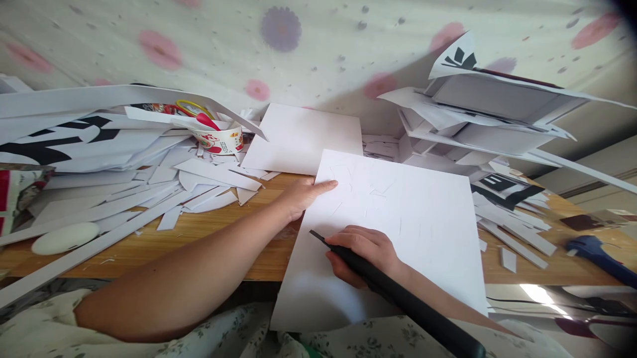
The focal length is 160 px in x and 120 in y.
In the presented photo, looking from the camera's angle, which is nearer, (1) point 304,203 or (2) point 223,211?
(1) point 304,203

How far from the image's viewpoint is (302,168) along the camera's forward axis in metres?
0.41

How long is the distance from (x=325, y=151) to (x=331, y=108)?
1.160ft

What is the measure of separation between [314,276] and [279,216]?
4.79 inches

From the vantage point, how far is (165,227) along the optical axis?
25.1 cm

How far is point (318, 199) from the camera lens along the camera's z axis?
26.0cm

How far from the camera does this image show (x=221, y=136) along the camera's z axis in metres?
0.37

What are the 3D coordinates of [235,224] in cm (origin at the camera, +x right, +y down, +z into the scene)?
(-11.1, 8.4, 20.8)

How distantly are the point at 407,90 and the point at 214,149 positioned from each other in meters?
0.54

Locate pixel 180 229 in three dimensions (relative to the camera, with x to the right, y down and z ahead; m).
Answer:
(-0.222, 0.113, 0.251)

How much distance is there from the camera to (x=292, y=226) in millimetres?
283

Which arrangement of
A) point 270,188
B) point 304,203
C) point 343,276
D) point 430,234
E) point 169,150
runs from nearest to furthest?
point 343,276, point 304,203, point 430,234, point 270,188, point 169,150

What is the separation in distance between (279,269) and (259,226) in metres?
0.10

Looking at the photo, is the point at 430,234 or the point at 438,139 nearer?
the point at 430,234

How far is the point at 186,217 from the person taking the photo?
0.27 metres

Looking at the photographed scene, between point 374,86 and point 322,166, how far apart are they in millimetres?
438

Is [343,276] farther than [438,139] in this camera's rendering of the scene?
No

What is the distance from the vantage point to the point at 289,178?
1.265 feet

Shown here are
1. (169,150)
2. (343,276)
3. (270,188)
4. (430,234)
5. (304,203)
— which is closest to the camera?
(343,276)

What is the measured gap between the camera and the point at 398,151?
0.54 meters

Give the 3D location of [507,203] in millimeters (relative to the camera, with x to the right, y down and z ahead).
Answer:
(505, 92, 415)

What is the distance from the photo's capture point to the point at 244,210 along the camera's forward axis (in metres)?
0.29

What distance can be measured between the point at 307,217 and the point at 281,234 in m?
0.07
